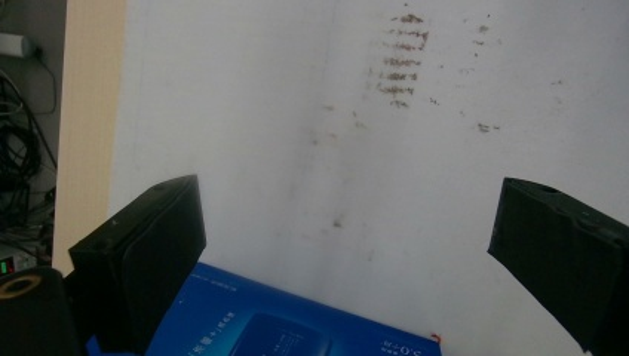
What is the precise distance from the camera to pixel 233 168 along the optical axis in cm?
30.7

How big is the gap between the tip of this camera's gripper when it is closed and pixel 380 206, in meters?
0.17

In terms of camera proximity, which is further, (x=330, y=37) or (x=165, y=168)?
(x=165, y=168)

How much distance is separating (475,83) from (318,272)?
0.21 m

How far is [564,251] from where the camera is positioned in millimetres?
71

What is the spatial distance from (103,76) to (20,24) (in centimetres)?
131.0

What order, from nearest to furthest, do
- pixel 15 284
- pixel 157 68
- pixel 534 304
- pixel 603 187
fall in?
1. pixel 15 284
2. pixel 603 187
3. pixel 534 304
4. pixel 157 68

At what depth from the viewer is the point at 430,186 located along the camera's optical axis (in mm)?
269

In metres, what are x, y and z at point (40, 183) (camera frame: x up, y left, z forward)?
(-0.019, 1.085, 1.264)

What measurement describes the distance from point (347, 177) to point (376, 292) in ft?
0.36

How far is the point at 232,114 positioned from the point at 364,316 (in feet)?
0.73

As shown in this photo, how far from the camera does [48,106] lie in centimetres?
122.6

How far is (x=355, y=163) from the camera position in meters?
0.28

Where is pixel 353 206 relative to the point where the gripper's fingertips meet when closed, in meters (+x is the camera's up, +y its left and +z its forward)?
(-0.018, -0.025, 0.172)

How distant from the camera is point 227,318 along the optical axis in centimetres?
25.4

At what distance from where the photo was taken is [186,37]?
0.30 m

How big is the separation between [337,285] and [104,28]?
0.36 m

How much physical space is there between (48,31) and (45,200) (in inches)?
24.93

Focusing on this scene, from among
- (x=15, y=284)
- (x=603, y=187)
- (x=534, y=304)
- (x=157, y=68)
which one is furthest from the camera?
(x=157, y=68)

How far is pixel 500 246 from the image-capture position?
0.303 feet

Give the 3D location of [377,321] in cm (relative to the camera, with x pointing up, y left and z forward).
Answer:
(-13.2, -5.8, 29.6)

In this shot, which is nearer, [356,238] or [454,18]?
[454,18]

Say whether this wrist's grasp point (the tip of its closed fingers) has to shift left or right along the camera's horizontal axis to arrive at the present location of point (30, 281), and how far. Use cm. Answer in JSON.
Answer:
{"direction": "left", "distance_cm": 6.1}

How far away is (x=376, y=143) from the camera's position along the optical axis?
0.898ft

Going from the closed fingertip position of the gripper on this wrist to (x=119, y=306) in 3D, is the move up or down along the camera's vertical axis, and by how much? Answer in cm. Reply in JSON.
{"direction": "down", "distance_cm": 1.7}

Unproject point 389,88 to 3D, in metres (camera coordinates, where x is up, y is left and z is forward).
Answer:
(0.074, -0.061, 0.265)

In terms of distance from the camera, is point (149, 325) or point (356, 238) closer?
point (149, 325)
